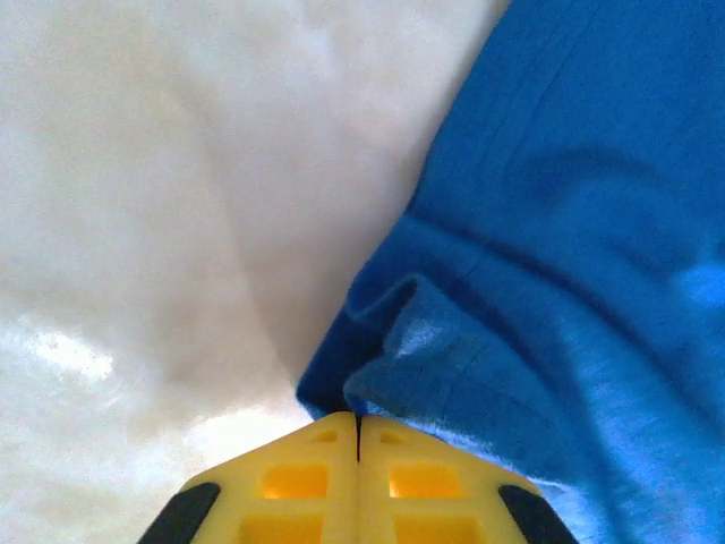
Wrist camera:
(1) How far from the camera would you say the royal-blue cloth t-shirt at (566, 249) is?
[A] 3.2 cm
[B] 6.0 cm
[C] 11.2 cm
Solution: [C]
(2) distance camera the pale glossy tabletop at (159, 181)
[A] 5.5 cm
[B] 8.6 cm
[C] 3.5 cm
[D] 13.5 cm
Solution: [B]
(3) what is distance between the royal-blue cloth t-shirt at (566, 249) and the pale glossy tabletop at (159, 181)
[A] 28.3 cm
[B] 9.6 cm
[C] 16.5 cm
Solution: [B]
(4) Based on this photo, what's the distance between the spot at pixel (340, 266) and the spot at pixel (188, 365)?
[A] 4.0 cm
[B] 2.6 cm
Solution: [A]
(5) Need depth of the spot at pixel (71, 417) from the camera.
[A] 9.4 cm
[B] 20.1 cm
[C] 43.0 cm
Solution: [A]
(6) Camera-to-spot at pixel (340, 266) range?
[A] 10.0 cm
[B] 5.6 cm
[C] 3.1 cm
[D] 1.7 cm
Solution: [A]
